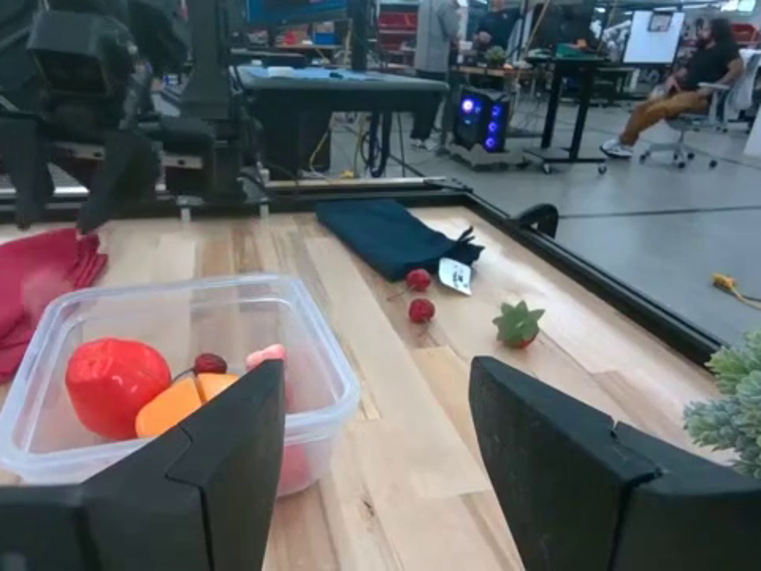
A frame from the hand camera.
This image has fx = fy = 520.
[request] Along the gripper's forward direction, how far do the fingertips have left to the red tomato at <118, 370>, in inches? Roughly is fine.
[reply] Roughly 6 inches.
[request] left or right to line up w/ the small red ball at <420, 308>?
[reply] Right.
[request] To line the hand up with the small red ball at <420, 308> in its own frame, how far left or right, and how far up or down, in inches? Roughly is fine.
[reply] Right 3 inches, down 5 inches.
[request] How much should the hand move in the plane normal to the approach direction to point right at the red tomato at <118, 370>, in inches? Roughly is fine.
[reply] Left 5 inches, down 4 inches.
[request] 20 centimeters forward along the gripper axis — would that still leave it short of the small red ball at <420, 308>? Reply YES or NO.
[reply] YES.
